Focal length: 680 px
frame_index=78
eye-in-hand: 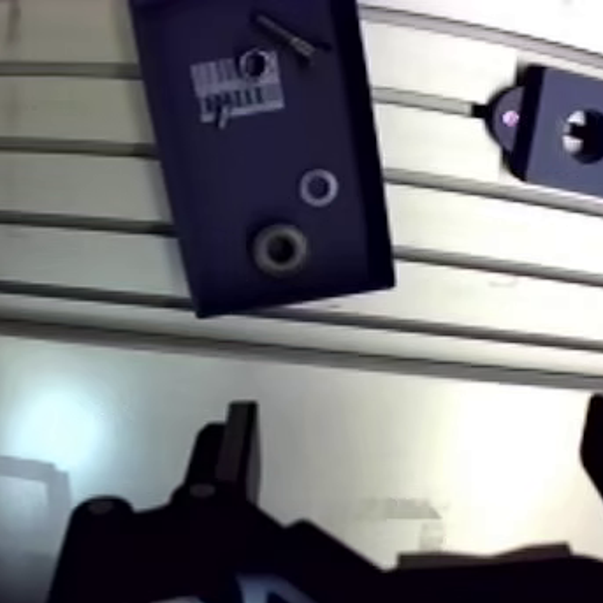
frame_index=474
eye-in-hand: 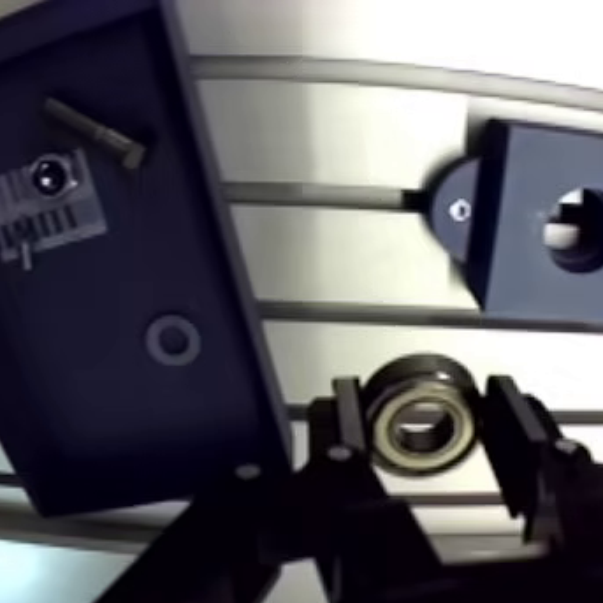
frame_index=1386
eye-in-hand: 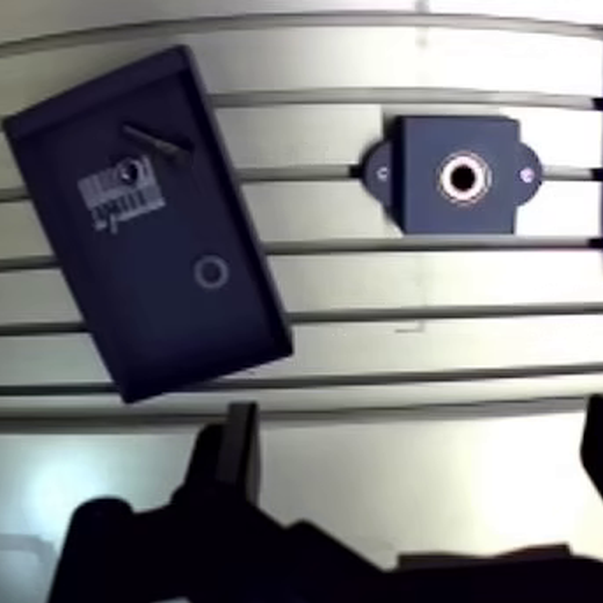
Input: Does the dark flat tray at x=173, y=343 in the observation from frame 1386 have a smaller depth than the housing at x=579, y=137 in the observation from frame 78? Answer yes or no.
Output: No.
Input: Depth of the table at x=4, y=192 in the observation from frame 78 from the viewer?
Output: 16 inches.
